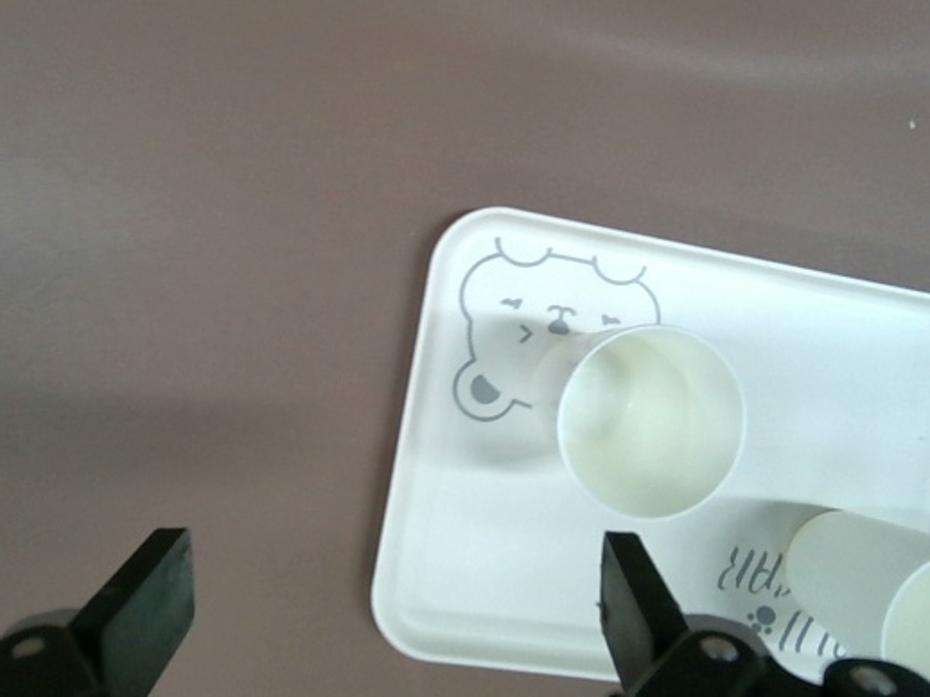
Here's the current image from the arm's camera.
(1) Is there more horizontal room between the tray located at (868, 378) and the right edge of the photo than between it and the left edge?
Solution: No.
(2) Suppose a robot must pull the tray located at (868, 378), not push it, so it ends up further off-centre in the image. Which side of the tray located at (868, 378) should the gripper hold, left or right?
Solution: Right.
